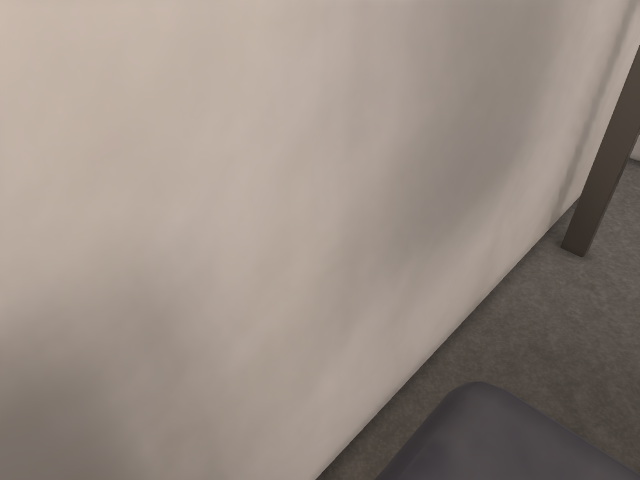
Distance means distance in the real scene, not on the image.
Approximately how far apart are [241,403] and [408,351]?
60.3 centimetres

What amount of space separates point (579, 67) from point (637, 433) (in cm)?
90.2

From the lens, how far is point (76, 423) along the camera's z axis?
1.820ft

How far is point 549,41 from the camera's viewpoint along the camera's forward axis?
108.4cm

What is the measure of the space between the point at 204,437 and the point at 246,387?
8.9 cm

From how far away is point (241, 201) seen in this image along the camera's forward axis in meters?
0.594

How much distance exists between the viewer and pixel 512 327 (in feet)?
5.079

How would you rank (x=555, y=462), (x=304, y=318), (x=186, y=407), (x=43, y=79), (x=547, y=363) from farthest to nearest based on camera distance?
(x=547, y=363)
(x=304, y=318)
(x=186, y=407)
(x=43, y=79)
(x=555, y=462)

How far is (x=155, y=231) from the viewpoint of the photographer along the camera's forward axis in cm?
51.9

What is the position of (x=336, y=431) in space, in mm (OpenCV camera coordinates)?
(36, 417, 1166)

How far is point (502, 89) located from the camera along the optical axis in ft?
3.319

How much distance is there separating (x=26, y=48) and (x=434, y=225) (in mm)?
824

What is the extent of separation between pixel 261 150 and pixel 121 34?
0.671 feet

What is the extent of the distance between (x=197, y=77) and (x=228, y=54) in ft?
0.126

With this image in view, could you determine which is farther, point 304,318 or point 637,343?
point 637,343

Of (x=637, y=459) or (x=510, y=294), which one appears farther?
(x=510, y=294)

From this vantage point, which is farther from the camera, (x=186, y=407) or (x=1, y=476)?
(x=186, y=407)

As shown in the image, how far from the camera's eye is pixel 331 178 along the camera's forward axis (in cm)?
70.9

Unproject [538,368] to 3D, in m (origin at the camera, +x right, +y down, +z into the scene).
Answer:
(0.587, 0.345, 1.439)

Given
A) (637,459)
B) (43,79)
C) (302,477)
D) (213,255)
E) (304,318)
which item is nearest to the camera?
(43,79)

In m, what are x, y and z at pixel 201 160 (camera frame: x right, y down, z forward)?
(-0.116, -0.078, 0.523)

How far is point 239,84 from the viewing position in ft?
1.693

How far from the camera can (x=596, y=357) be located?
1468 millimetres
